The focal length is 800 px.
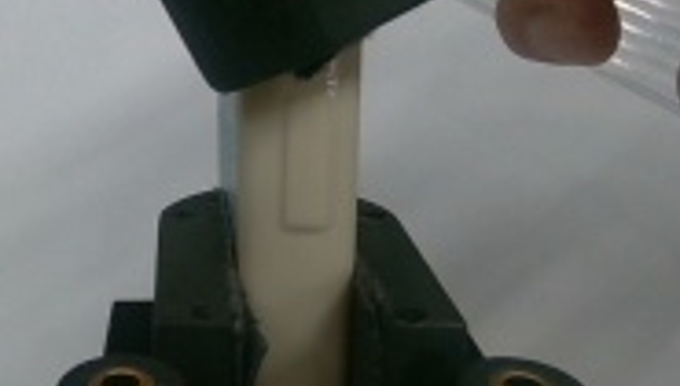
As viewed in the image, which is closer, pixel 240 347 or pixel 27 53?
pixel 240 347

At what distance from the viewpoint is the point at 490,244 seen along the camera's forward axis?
0.800ft

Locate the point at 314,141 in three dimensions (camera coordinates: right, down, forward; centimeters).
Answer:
(-0.3, -0.5, 8.2)

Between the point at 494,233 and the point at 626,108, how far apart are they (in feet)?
0.244

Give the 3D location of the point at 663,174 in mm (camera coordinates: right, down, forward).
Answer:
(98, -5, 266)

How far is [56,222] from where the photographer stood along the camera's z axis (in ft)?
0.787

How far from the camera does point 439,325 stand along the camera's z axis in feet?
0.257

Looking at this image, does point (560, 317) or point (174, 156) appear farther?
point (174, 156)

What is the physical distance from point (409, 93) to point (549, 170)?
5.4 cm

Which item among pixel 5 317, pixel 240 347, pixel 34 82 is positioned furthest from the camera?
pixel 34 82

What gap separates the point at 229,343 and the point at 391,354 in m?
0.016

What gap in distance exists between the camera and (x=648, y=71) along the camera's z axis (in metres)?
0.298

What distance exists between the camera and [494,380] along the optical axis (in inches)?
3.00

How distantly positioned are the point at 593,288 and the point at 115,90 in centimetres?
17.0

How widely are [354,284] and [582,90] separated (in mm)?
226

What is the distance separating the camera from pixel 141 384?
0.228 ft

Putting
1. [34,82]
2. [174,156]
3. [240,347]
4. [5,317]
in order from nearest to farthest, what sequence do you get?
[240,347] < [5,317] < [174,156] < [34,82]

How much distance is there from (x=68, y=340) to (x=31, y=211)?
2.03 inches

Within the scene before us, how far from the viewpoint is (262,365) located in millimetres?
85

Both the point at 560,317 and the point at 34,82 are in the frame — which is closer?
the point at 560,317

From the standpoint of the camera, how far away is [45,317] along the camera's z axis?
0.217 m

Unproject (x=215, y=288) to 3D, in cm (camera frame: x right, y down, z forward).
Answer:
(-1.3, 1.0, 8.3)

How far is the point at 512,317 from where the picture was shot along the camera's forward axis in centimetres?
22.8
